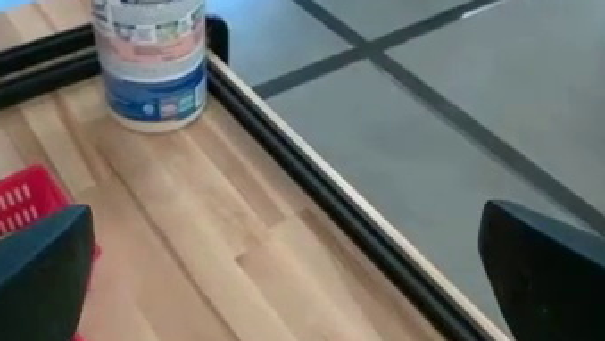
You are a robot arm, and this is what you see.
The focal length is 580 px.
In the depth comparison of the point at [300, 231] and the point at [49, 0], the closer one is the point at [300, 231].
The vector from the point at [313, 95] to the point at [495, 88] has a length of 69.3 centimetres.
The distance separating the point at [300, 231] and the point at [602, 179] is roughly 173.4 centimetres.
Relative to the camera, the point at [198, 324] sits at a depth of 45.2 centimetres.
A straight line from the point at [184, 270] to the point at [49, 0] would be 44.1 centimetres long.
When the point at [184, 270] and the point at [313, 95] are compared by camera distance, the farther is the point at [313, 95].
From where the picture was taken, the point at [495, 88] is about 223.0 centimetres away.
